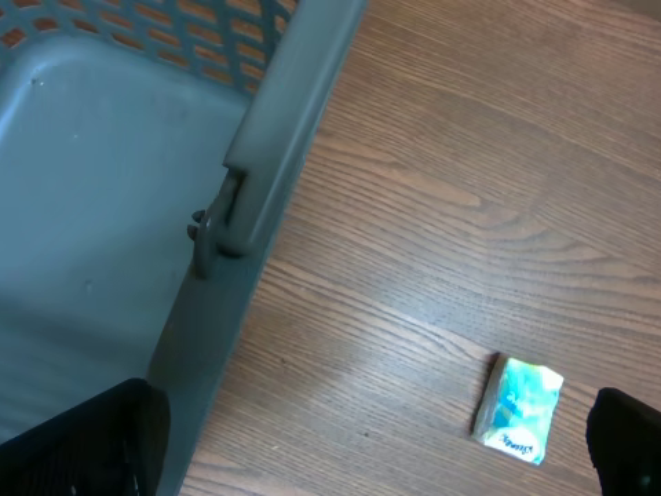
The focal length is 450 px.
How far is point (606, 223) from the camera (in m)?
0.417
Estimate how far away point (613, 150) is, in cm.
42.9
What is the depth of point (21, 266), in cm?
35.2
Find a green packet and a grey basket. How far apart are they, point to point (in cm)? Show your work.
Green packet: pixel (519, 400), depth ≈ 35.2 cm
Grey basket: pixel (103, 95), depth ≈ 37.8 cm
Gap across the image ≈ 42.7 cm
Depth gap = 37.8 − 35.2 = 2.6 cm
Total distance = √(gap across the image² + depth gap²) = √(42.7² + 2.6²) = 42.8 cm
